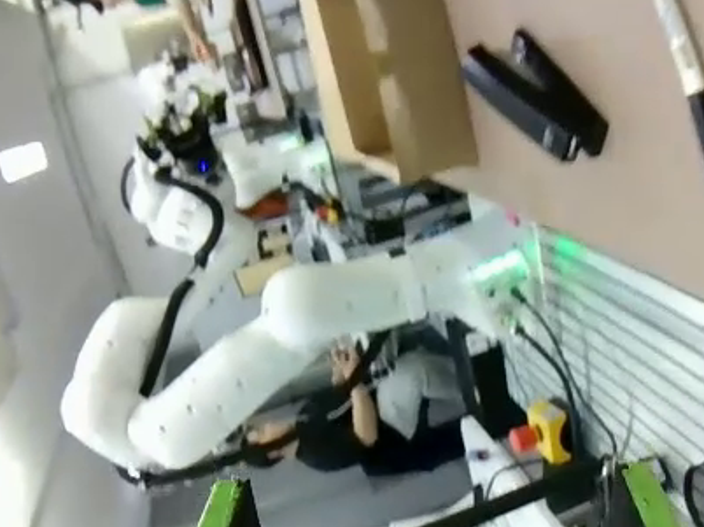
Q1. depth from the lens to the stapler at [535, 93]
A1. The stapler at [535, 93] sits about 0.41 metres away.

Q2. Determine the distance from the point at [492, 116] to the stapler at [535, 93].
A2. Just about 0.16 metres.

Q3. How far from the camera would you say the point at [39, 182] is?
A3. Somewhere near 4.21 metres.

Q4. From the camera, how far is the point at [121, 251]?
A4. Roughly 5.56 metres.

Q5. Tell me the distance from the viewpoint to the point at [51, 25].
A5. 5.16 metres from the camera.

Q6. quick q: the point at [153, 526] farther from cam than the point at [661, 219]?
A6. yes

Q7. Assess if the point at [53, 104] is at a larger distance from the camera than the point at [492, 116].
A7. yes

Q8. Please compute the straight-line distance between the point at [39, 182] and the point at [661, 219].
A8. It comes to 4.60 metres.

